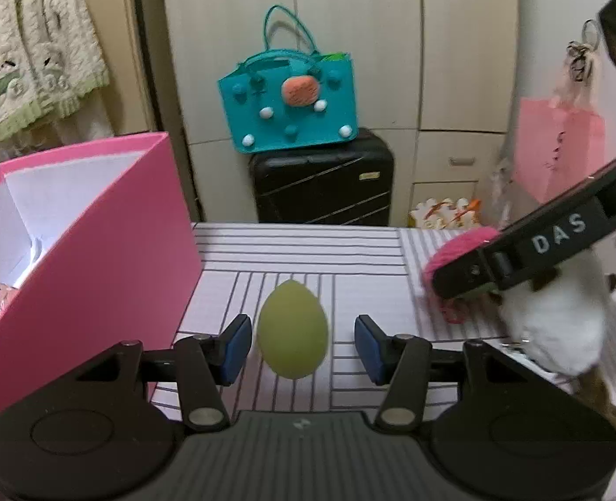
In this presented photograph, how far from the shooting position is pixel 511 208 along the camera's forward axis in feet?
2.896

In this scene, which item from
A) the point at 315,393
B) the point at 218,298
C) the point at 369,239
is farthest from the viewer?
the point at 369,239

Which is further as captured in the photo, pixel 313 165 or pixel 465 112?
pixel 465 112

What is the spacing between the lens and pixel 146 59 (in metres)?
0.534

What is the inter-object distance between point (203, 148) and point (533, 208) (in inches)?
38.06

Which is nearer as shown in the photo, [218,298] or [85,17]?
[218,298]

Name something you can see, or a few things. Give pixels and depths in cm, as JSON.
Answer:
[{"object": "green egg-shaped soft toy", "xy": [293, 329], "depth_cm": 15.0}, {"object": "open pink box", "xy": [121, 259], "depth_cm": 13.3}]

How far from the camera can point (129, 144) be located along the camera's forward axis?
177mm

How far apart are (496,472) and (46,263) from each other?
5.22 inches

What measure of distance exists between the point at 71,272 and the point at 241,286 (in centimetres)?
13.3

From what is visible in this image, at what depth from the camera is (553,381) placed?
14.7cm

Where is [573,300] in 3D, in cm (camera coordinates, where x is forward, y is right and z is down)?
(12.8, 13.9, 2.7)

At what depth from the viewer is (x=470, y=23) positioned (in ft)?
2.231

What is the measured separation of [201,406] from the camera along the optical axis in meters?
0.060

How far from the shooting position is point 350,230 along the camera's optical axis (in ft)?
0.891

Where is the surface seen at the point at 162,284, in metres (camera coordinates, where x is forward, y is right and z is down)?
(0.174, -0.083, 0.019)

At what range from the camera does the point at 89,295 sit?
0.109m

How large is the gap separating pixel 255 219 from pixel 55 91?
2.454ft
